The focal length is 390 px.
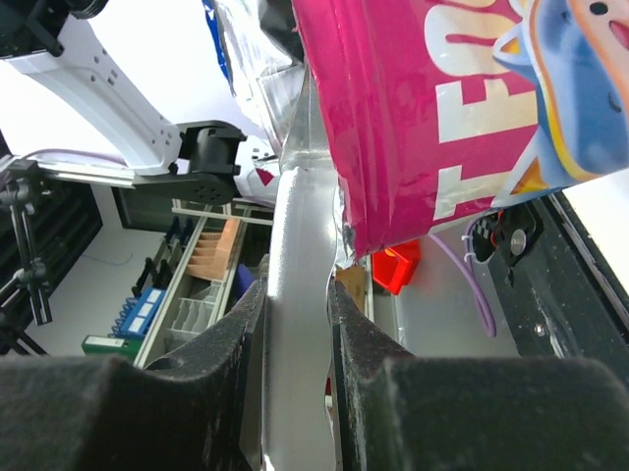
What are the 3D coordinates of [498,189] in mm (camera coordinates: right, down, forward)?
(56, -15, 118)

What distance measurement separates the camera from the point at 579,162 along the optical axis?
115mm

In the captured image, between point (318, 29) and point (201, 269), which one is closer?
point (318, 29)

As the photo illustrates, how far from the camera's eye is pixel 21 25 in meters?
0.286

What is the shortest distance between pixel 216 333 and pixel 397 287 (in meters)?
0.786

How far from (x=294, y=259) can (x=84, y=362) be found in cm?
9.2

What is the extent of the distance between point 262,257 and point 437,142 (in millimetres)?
2680

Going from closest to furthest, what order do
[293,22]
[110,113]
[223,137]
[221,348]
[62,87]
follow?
1. [221,348]
2. [293,22]
3. [62,87]
4. [110,113]
5. [223,137]

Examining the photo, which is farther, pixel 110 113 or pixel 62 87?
pixel 110 113

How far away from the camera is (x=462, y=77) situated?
0.097 meters

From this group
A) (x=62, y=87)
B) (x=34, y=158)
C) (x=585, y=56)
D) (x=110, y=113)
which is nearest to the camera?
(x=585, y=56)

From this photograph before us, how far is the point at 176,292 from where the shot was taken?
2.328 metres

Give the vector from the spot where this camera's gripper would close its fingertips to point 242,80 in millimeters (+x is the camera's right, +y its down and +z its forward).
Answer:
(-37, -109, 71)

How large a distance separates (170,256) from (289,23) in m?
2.639

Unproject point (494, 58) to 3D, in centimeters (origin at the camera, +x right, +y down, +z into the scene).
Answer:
(4.6, -4.7, 9.9)

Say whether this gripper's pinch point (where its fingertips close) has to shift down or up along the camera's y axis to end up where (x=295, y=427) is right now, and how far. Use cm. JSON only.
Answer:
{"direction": "down", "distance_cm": 3.7}

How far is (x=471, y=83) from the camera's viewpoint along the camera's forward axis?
0.098m

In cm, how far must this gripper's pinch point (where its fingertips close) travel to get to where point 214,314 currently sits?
226.6

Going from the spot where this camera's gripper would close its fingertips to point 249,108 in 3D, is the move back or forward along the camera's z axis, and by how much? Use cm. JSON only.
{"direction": "forward", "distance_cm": 7.9}

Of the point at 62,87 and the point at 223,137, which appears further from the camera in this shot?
the point at 223,137

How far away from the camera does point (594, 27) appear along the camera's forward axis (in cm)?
10.7

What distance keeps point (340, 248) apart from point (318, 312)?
0.071ft

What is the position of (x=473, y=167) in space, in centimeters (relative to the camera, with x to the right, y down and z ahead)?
(4.4, -2.0, 10.9)

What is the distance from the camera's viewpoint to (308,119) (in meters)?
0.134

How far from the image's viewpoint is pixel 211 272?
2.495 meters

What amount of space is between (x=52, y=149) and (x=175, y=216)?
2.209m

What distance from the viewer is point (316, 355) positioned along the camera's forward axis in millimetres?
119
